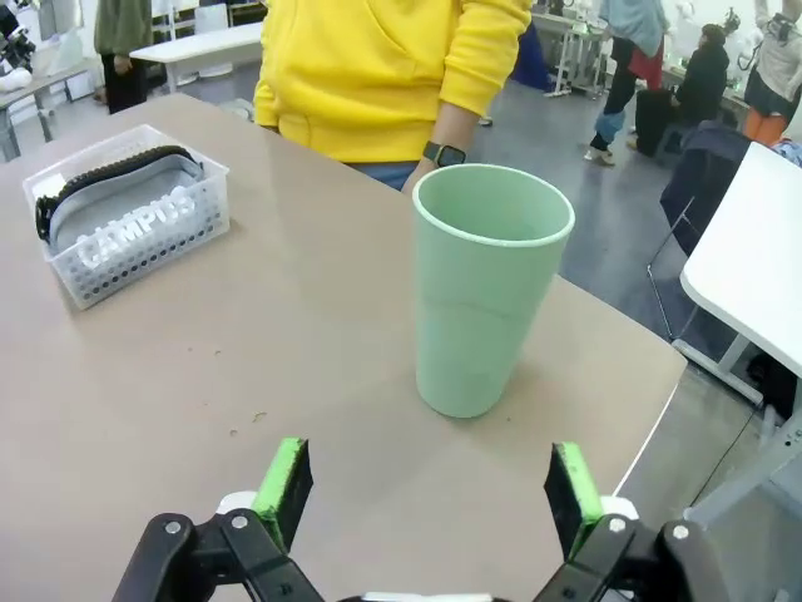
the smooth pale green plastic cup @ (x=490, y=290) real width: 76 mm
the smooth pale green plastic cup @ (x=490, y=290) depth: 230 mm
